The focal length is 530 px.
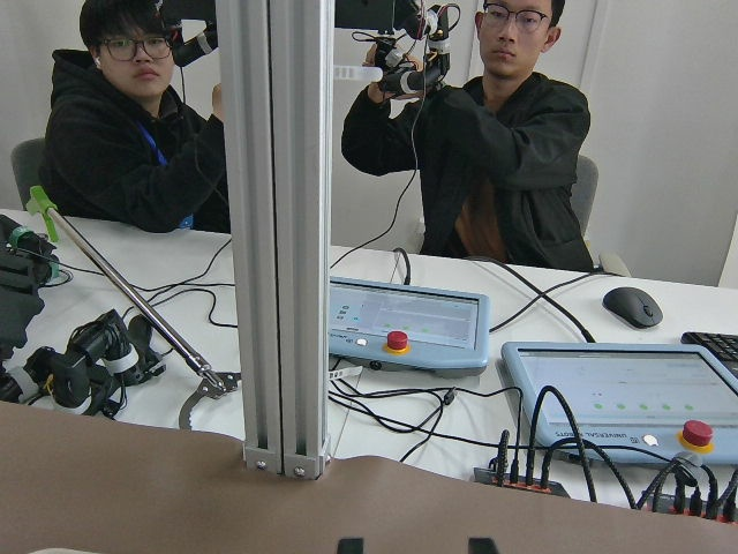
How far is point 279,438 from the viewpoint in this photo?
426 millimetres

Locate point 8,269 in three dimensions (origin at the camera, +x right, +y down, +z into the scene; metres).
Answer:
(-0.498, -0.008, 0.732)

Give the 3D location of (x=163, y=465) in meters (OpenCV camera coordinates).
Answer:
(-0.172, 0.158, 0.443)

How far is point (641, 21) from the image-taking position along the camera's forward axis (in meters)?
1.945

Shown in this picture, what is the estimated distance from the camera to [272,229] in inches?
13.81

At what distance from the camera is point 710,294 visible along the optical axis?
1.015m

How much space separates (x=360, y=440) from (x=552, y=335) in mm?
392

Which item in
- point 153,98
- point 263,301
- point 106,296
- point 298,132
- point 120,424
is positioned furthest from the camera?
point 153,98

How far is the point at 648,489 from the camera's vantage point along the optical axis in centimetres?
48.5

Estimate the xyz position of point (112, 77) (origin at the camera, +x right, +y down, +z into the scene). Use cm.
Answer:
(-53.3, -40.8, 110.0)

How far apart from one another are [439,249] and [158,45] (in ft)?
2.624

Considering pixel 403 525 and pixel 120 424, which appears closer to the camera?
pixel 403 525

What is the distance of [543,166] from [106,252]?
959mm

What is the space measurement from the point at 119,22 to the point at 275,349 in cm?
91.6

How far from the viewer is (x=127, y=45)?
1.043 meters

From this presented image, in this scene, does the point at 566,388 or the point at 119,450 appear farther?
the point at 566,388

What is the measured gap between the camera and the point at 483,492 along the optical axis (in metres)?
0.433

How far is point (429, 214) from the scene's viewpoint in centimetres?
140.9

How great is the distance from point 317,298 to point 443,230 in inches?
41.34

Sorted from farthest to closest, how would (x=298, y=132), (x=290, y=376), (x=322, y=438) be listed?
(x=322, y=438) → (x=290, y=376) → (x=298, y=132)

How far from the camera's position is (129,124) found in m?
1.156

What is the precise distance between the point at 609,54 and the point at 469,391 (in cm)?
180.7

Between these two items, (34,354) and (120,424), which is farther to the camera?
(34,354)
